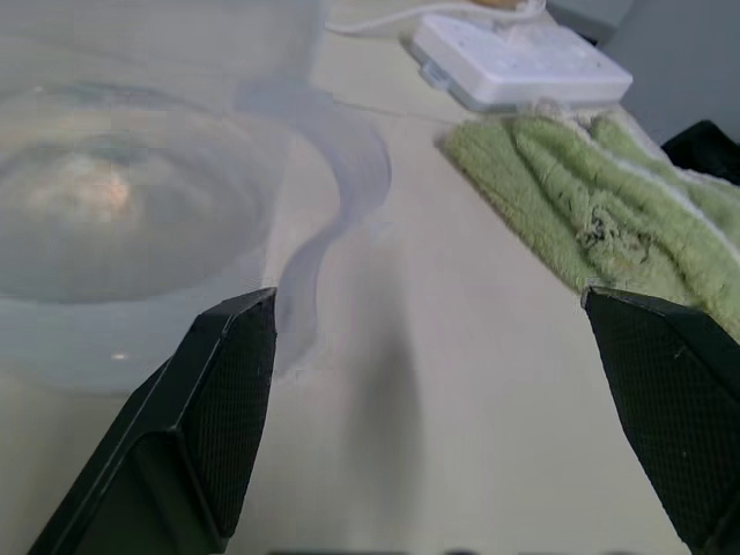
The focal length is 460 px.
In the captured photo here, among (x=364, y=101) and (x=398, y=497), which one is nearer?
(x=398, y=497)

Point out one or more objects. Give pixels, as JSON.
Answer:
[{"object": "small clear cup", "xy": [116, 207]}]

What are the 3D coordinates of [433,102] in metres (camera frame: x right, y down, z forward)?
(0.045, -0.116, 0.301)

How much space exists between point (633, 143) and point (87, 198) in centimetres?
30.2

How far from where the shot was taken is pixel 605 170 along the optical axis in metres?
0.241

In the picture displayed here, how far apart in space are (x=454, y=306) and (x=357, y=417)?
0.218ft

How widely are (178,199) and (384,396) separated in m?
0.105

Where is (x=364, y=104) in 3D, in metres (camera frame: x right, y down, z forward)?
(0.000, -0.102, 0.271)

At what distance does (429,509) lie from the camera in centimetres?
12.7

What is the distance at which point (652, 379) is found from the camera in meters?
0.074

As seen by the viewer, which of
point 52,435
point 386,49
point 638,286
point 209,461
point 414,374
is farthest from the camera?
point 386,49

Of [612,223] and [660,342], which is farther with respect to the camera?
[612,223]

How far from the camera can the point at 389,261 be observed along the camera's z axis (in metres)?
0.186

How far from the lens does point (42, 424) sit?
0.109m

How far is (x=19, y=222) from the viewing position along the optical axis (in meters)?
0.143

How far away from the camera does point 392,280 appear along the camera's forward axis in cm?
18.0

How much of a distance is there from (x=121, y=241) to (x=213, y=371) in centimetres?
10.6

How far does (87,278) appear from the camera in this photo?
0.452ft
